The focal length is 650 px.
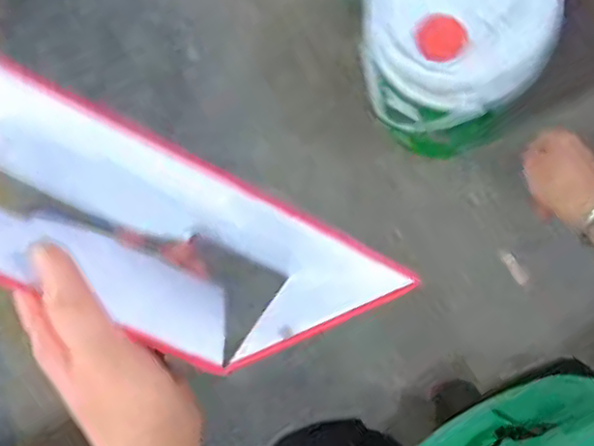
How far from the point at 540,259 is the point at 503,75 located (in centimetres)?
39.3

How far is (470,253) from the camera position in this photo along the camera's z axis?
1351 mm

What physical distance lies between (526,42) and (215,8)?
0.729 m

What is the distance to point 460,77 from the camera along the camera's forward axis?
105.0cm

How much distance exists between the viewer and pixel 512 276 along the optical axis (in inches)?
51.22

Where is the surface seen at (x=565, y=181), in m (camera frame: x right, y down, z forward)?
(0.238, -0.037, 0.550)

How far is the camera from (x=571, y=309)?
122.6 cm

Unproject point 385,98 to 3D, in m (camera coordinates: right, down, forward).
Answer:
(0.171, -0.233, 1.219)

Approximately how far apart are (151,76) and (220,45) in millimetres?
172

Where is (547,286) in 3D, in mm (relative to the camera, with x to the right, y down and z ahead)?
(508, 129, 1255)

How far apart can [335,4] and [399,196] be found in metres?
0.434

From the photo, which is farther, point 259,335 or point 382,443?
point 382,443

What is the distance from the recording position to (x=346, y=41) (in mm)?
1438

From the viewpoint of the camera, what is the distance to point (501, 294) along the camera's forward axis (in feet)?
4.338

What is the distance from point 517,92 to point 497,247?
1.156 ft

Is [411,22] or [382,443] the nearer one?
[382,443]

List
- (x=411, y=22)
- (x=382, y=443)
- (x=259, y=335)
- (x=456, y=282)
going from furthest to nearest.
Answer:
(x=456, y=282) → (x=411, y=22) → (x=382, y=443) → (x=259, y=335)

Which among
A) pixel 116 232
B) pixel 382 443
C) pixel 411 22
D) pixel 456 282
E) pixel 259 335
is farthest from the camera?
pixel 456 282

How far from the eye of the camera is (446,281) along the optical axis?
139.6 centimetres

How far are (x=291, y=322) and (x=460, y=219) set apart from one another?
1069mm

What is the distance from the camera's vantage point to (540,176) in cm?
56.6

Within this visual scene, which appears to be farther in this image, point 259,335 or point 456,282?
point 456,282

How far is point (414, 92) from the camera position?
1087mm
